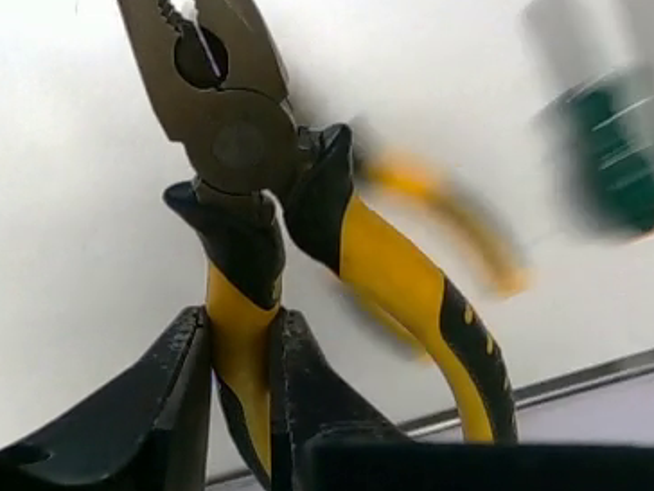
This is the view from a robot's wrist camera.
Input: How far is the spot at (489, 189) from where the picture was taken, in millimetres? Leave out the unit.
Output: 303
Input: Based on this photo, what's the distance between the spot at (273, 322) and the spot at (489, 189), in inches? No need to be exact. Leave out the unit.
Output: 8
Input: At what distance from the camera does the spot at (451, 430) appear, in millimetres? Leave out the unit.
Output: 331
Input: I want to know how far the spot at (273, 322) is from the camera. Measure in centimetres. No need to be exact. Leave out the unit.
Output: 13
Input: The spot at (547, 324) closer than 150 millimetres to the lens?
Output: No.
